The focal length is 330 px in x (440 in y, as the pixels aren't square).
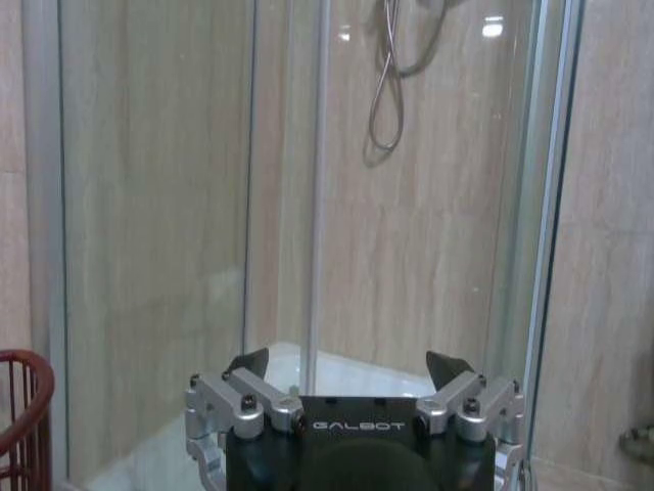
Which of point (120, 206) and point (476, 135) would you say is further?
point (476, 135)

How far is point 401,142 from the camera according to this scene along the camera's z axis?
46.12 inches

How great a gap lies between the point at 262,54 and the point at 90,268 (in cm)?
73.6

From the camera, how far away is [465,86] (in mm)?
1107

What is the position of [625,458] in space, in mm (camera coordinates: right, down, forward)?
(888, 483, 1028)

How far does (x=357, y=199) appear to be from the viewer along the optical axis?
48.17 inches

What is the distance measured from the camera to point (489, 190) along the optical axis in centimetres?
109.9

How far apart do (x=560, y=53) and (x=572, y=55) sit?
0.118 ft

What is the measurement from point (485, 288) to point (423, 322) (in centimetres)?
22.2

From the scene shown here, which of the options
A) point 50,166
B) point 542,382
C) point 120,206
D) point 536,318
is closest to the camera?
point 50,166

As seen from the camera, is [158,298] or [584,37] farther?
[584,37]

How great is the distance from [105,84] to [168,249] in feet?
0.84

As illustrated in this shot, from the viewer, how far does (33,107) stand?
1.697ft

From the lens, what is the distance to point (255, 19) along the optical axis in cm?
105.9

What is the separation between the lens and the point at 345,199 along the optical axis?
4.055ft

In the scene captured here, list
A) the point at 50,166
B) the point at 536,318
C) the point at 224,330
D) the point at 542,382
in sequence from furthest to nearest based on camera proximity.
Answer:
the point at 542,382
the point at 224,330
the point at 536,318
the point at 50,166

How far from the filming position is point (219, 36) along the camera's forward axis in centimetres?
87.5

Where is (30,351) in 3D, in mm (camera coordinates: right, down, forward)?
(-447, 115, 494)

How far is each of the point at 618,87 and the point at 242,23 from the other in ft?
3.66

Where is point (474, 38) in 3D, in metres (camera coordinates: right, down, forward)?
(0.460, -0.509, 1.093)

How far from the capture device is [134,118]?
2.147ft

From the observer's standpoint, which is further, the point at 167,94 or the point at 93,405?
the point at 167,94

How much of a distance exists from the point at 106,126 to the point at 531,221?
857 mm
